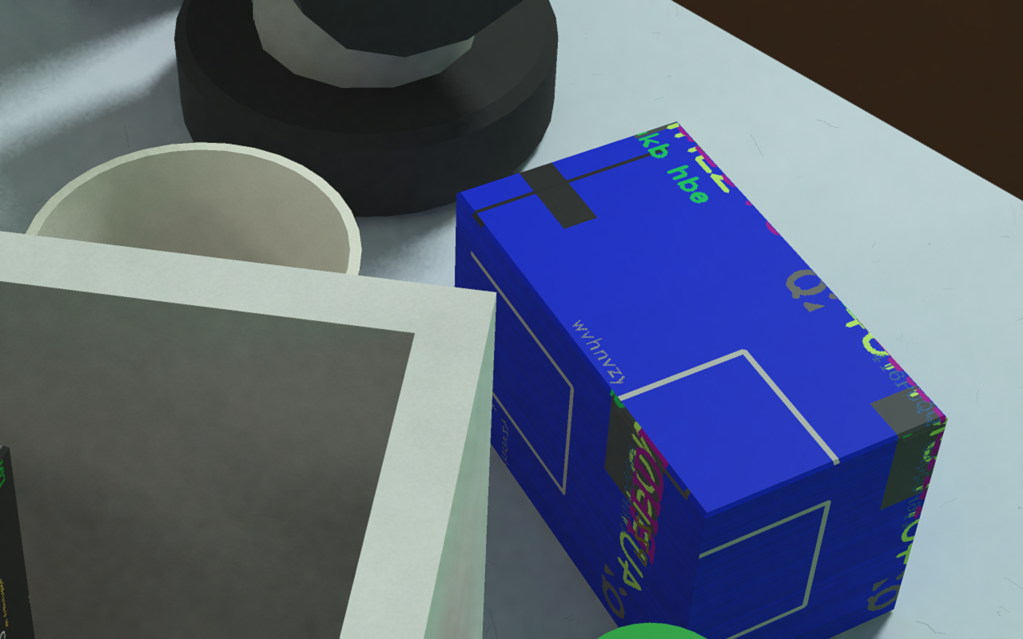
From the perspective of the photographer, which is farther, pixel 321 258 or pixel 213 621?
pixel 321 258

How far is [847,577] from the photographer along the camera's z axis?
0.52 meters

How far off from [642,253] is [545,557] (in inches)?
3.60

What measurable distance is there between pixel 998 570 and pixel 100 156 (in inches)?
12.58

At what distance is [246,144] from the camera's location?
0.64 m

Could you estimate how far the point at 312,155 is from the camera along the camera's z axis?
2.068ft

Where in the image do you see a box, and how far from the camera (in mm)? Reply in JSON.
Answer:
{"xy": [693, 397], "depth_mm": 492}

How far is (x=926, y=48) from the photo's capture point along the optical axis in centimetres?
97.5

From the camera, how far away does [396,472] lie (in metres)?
0.35

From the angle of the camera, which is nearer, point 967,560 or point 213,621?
point 213,621

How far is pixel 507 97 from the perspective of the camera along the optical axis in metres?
0.64

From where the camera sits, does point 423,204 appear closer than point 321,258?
No

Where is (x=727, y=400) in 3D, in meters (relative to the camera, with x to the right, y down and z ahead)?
(0.053, 0.020, 0.492)

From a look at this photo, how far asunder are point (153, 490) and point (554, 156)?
0.28 m

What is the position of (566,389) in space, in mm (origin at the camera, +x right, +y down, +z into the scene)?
(14, 18, 518)

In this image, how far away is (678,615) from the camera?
1.638 ft

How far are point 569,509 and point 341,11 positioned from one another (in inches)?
6.47

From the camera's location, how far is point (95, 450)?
16.36 inches
